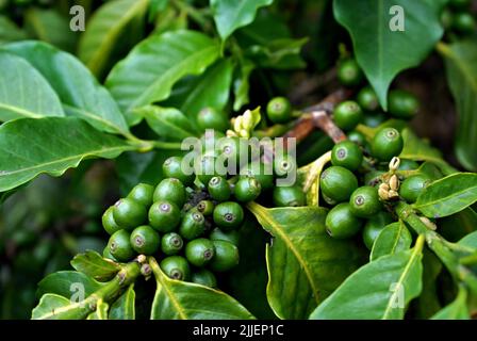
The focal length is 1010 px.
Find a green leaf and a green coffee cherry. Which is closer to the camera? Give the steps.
Green leaf: at (73, 85), depth ≈ 49.9 cm
Green coffee cherry: at (375, 227), depth ≈ 41.2 cm
Depths: 41.2 < 49.9
Closer to the camera: green coffee cherry
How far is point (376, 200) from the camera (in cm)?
40.7
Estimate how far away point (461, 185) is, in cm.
40.3
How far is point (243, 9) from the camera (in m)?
0.48
